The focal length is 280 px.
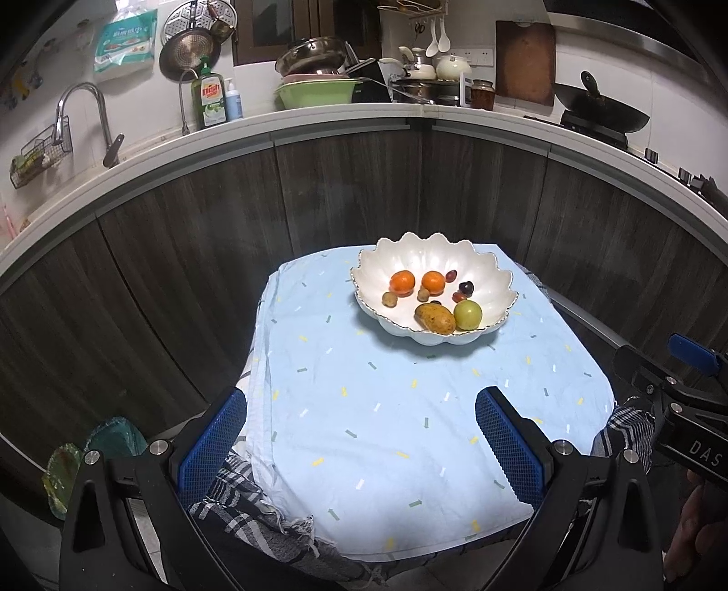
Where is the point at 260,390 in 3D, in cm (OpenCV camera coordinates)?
(-14.1, 11.5, 36.5)

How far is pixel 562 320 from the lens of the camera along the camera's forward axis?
0.43 meters

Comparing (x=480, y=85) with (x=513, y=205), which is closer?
(x=513, y=205)

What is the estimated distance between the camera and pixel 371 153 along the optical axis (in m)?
0.64

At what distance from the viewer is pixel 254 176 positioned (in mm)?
506

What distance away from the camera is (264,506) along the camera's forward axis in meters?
0.21

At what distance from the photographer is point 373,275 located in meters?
0.51

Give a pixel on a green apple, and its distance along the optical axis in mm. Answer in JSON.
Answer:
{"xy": [467, 315], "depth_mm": 410}

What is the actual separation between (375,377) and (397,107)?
0.65 metres

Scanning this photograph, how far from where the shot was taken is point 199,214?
0.47 m

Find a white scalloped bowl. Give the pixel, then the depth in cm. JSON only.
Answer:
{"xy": [491, 277], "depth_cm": 48.3}

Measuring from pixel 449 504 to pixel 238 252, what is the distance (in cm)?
60.6

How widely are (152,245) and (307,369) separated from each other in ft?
1.33

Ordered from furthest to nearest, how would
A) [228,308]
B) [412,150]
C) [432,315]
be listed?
1. [412,150]
2. [228,308]
3. [432,315]

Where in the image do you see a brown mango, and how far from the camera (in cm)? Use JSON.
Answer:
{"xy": [434, 317], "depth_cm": 41.2}

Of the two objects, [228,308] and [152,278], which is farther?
[228,308]

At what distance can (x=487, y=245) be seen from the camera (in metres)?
0.64

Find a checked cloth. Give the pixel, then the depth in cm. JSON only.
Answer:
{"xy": [255, 513], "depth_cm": 19.9}

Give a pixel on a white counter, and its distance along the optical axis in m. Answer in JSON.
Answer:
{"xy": [319, 113], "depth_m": 0.484}

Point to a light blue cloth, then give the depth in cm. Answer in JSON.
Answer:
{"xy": [387, 409], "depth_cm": 34.4}

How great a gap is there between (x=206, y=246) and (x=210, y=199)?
4.04 inches

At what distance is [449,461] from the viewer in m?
0.28

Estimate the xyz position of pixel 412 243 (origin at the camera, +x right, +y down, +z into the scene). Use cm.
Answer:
(10.7, -13.4, 55.6)
